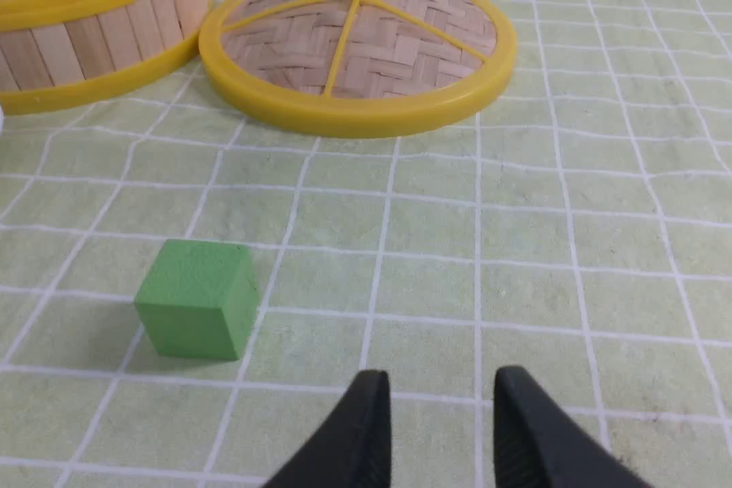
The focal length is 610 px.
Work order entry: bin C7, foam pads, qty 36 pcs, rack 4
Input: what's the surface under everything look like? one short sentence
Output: It's a pale greenish surface with a grid of white lines.
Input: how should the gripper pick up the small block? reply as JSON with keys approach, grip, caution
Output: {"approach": "move over to the left until the block is between the fingers, then come down", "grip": "close on two opposite side faces", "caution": "keep the fingers square to the faces so it doesn't twist"}
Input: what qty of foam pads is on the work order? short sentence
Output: The work order lists 36 pcs of foam pads.
Input: What's the minimum gripper opening that fits around the cube at column 196, row 298? (Unit: centimeters)
Output: Around 5.1 centimetres, I'd say.
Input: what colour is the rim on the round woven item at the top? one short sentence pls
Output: The rim is yellow.
